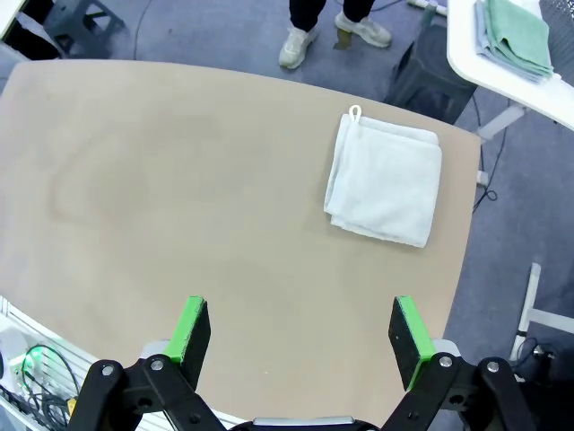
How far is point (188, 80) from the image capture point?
561 mm

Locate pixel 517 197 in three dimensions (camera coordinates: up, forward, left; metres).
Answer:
(0.132, 1.366, -1.167)

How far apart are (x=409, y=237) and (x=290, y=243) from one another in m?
0.193

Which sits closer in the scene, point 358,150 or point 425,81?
point 358,150

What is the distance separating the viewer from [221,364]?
0.510 m

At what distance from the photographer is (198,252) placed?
20.80 inches

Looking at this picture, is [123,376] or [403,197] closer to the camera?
[123,376]

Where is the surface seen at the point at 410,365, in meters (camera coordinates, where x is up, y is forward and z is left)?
(-0.051, 0.103, -0.044)

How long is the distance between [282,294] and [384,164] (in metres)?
0.266

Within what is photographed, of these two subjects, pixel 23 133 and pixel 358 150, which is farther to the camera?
pixel 23 133

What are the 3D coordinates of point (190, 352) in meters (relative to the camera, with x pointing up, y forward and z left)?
(-0.046, 0.106, 0.035)

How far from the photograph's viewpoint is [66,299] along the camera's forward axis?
53.8 centimetres

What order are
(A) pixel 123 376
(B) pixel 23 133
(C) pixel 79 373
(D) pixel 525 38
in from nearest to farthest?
(A) pixel 123 376, (D) pixel 525 38, (B) pixel 23 133, (C) pixel 79 373

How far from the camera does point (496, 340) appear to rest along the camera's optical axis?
1.311 m

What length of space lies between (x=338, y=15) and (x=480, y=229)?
50.21 inches

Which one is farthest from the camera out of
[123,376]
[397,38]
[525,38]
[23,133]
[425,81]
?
[397,38]

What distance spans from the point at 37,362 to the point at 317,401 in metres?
0.790

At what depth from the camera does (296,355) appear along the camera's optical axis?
50.3cm

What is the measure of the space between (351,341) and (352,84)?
1.319 metres

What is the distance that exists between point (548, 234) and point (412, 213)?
1.447 meters

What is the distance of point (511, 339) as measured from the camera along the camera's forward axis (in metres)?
1.303

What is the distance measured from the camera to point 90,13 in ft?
4.877

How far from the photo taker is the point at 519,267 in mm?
1335
